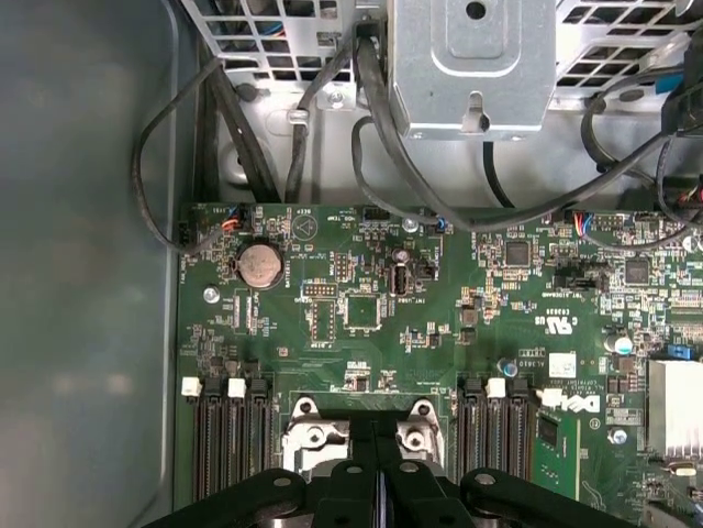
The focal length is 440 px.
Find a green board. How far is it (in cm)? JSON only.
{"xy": [335, 338], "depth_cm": 20.8}
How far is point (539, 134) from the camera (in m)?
0.224
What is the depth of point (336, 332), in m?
0.208
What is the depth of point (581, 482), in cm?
20.6
